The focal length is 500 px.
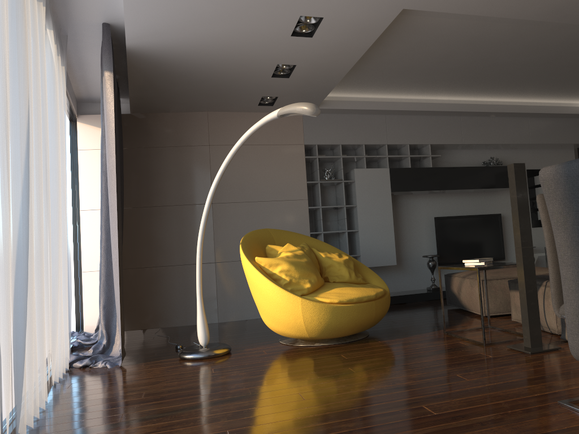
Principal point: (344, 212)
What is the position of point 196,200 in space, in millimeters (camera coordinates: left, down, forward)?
(1733, -138, 5837)

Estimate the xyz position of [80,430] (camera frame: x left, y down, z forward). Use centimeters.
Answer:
(125, 103, 235)

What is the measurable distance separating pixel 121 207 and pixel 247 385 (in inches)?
128

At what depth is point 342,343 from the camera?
13.2ft

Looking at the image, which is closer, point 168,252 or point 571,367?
point 571,367

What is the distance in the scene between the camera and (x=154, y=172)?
580 cm

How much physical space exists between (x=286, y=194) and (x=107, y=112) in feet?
8.43

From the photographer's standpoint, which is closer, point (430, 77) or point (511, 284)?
point (511, 284)

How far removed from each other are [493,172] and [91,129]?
5.23m

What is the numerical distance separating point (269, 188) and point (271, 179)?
0.35 ft

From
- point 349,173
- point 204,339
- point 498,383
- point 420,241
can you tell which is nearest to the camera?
point 498,383

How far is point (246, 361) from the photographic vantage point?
361 centimetres

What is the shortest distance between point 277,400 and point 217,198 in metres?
3.66

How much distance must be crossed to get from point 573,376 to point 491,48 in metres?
3.51

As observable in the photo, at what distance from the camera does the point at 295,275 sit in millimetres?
3988

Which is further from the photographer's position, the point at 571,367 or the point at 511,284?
the point at 511,284

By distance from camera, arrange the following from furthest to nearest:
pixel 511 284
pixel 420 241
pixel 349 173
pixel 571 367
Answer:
pixel 420 241, pixel 349 173, pixel 511 284, pixel 571 367

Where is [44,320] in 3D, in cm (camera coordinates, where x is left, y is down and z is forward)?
(163, 59, 270)

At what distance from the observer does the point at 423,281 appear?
702cm

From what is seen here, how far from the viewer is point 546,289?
380 centimetres

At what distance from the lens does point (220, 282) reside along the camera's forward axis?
5.81 m

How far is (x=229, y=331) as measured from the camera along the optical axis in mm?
5038

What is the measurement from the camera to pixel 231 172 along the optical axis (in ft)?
19.6
